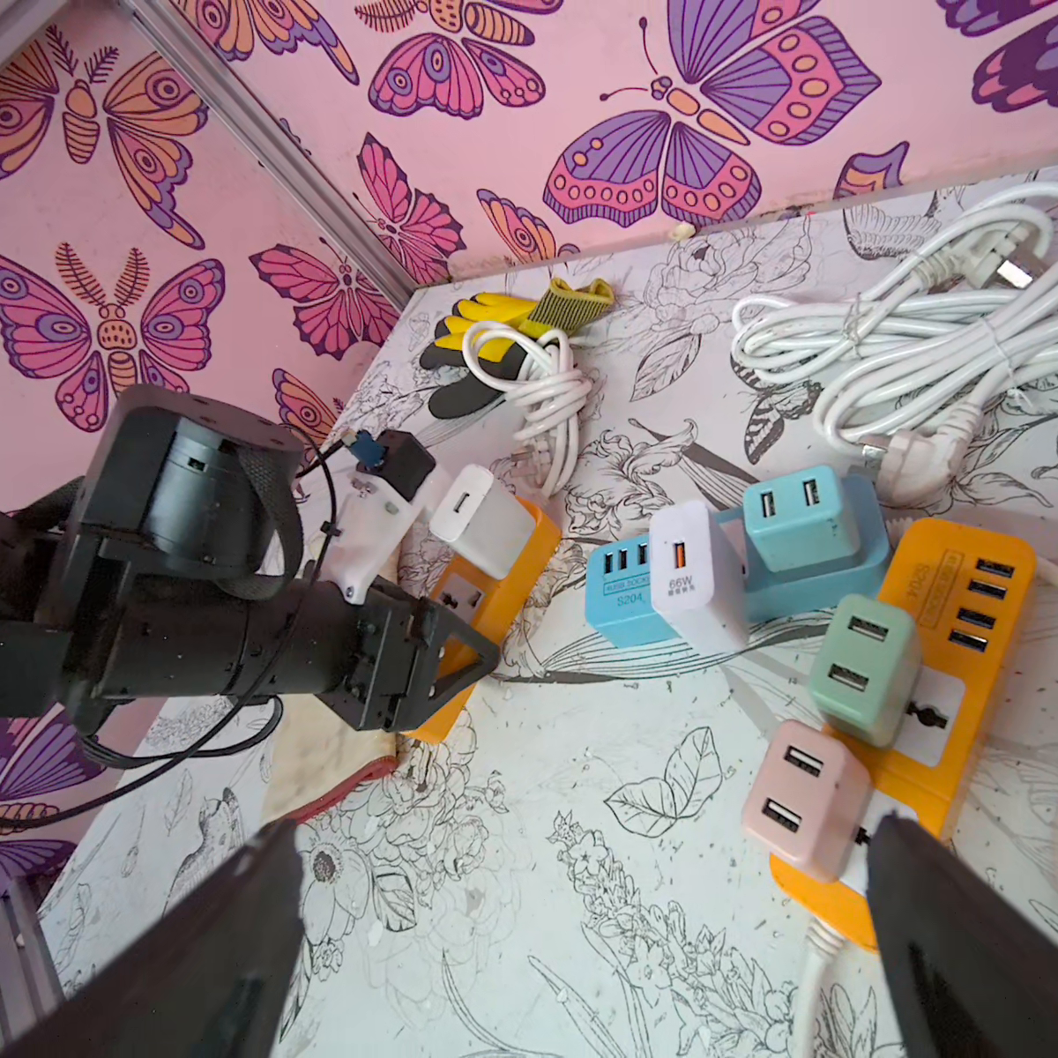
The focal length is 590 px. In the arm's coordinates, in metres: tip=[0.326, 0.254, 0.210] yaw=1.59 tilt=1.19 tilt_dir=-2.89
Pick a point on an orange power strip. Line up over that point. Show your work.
Orange power strip: pixel (961, 570)
Going straight down, the gripper lands at: (841, 953)
Offset right in the picture ~ 0.084 m
Offset up in the picture ~ 0.118 m
Picture right, in the arm's axes = (cos(yaw), sin(yaw)) = (cos(1.59), sin(1.59)) = (-0.019, 1.000)
Picture up, in the arm's axes = (-sin(yaw), cos(yaw)) = (-1.000, -0.019)
Move = offset right * picture right + offset up * picture up = 0.084 * (-0.019, 1.000) + 0.118 * (-1.000, -0.019) = (-0.120, 0.082) m
Goal = tip + move = (0.326, 0.254) + (-0.120, 0.082) = (0.206, 0.336) m
Distance to move = sqrt((-0.120)**2 + 0.082**2) = 0.145 m
Already lined up (within 0.02 m)? 0.145 >= 0.02, so no
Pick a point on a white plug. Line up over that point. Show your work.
White plug: pixel (479, 519)
Going straight down, the gripper lands at: (841, 953)
Offset right in the picture ~ -0.143 m
Offset up in the picture ~ 0.198 m
Picture right, in the arm's axes = (cos(yaw), sin(yaw)) = (cos(1.59), sin(1.59)) = (-0.019, 1.000)
Picture up, in the arm's axes = (-sin(yaw), cos(yaw)) = (-1.000, -0.019)
Move = offset right * picture right + offset up * picture up = -0.143 * (-0.019, 1.000) + 0.198 * (-1.000, -0.019) = (-0.195, -0.147) m
Goal = tip + move = (0.326, 0.254) + (-0.195, -0.147) = (0.131, 0.107) m
Distance to move = sqrt((-0.195)**2 + (-0.147)**2) = 0.244 m
Already lined up (within 0.02 m)? 0.244 >= 0.02, so no
